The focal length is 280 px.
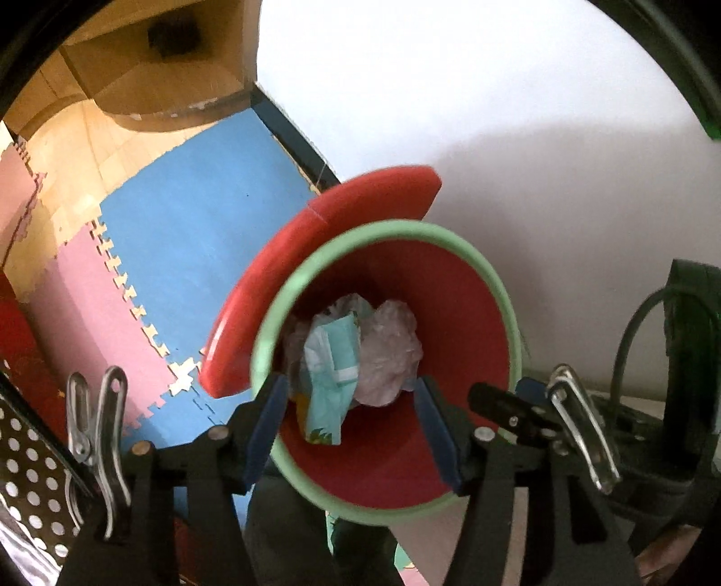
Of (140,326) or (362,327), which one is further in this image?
(140,326)

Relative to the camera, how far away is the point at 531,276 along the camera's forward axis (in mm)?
312

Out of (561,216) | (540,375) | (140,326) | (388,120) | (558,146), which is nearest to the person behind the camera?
(558,146)

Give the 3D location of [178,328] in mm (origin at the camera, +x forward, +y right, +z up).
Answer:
(553, -398, -51)

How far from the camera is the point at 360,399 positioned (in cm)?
31.3

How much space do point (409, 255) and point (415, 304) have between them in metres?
0.087

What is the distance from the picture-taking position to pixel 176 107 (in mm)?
441

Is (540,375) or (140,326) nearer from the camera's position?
(540,375)

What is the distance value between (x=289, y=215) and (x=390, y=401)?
48.5 centimetres

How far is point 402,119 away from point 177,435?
0.795 m

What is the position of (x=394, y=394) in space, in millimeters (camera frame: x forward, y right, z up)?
(349, 59, -115)

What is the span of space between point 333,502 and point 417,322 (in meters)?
0.244

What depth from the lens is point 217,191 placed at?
1.887 ft

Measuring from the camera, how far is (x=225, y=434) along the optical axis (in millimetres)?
71

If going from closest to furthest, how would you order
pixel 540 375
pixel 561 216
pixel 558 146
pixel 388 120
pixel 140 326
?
pixel 558 146
pixel 561 216
pixel 388 120
pixel 540 375
pixel 140 326

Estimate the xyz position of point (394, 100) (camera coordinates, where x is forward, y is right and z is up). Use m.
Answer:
(0.291, 0.060, 0.275)

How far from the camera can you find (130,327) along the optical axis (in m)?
0.515

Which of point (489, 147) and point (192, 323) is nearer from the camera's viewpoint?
point (489, 147)

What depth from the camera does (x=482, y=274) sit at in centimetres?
22.4

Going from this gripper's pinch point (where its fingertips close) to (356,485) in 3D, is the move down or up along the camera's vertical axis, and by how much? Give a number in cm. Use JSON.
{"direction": "down", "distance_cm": 11.9}

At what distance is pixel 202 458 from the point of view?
6.1 centimetres

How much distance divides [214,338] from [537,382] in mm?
232

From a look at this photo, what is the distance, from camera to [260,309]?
6.89 inches

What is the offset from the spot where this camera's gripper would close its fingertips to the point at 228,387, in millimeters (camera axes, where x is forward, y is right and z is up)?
(53, -89, -24)

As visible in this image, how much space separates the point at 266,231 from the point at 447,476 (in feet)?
2.061

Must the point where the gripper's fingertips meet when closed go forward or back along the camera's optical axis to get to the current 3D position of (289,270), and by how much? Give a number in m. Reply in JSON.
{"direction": "forward", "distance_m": 0.048}

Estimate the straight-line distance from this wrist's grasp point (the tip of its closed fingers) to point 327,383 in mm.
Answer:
95
